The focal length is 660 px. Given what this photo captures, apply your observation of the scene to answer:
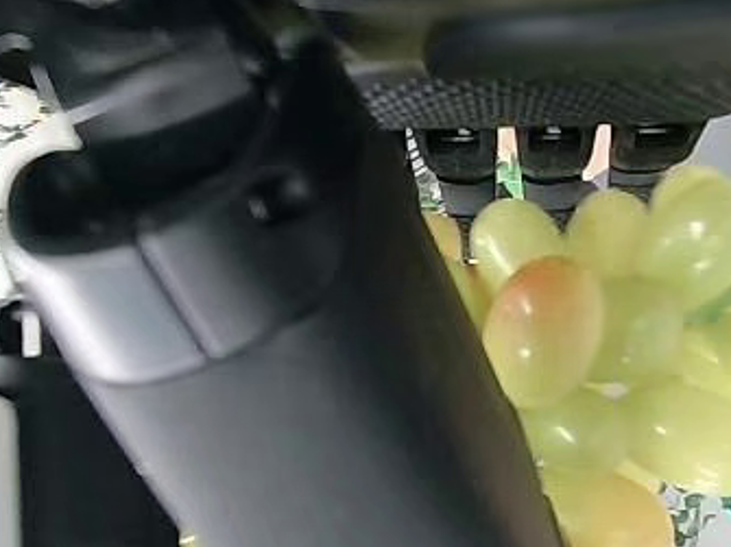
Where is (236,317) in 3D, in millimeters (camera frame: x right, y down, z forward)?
(-11, 4, 58)

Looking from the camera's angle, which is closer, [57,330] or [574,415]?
[57,330]

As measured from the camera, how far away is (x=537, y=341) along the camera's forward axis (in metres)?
0.102

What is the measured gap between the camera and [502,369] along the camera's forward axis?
0.343ft

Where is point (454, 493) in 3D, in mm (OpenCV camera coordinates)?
(11, 27, 78)

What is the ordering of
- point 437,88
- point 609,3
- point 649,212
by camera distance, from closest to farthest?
1. point 609,3
2. point 437,88
3. point 649,212

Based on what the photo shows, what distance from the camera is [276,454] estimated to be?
0.064 metres

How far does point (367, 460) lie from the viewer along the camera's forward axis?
68 mm

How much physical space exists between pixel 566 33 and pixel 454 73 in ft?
0.038

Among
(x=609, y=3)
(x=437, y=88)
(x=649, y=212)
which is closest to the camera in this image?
(x=609, y=3)

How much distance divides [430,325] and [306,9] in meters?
0.032

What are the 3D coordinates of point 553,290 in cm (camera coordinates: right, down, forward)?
(3.1, 0.3, 10.4)

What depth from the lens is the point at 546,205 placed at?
135 millimetres

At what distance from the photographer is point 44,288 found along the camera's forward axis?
0.059m

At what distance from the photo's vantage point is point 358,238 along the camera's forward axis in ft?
0.198

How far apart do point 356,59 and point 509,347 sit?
56mm

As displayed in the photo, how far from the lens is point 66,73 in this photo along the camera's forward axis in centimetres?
6.0

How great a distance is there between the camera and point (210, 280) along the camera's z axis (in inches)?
2.24

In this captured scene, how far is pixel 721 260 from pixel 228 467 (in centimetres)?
8.3

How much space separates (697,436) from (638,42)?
0.072m

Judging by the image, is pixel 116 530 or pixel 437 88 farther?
pixel 116 530

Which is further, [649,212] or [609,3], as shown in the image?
[649,212]

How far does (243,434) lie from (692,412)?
0.251 feet
